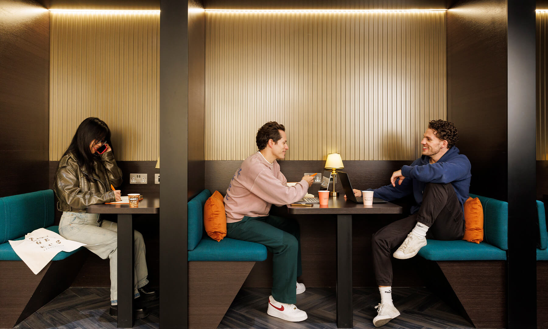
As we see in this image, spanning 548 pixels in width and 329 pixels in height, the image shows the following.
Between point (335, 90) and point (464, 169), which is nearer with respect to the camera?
point (464, 169)

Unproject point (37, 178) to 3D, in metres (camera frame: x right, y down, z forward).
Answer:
(-2.34, 0.14, 3.18)

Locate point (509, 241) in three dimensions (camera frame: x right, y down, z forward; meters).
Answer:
(1.78, 0.59, 2.44)

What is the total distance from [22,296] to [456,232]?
3387mm

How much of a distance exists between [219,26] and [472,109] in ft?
8.58

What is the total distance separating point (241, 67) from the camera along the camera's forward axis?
341 cm

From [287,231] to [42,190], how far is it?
99.6 inches

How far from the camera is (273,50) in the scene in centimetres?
341

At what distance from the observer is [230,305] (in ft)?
9.16

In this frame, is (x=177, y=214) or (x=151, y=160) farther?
(x=151, y=160)

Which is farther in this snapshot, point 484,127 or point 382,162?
point 382,162

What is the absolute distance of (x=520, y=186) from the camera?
8.12ft

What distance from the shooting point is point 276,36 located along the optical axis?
3416mm

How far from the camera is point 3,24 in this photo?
2.81m

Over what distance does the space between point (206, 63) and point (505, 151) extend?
9.34 ft

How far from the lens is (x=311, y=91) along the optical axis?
3398 mm

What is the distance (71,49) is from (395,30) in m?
3.42

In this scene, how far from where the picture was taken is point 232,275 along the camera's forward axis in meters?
2.43

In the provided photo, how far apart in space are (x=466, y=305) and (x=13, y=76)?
14.1 feet

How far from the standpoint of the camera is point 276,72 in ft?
11.2

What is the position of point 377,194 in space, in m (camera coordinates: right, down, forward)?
(1.00, 0.28, 3.09)
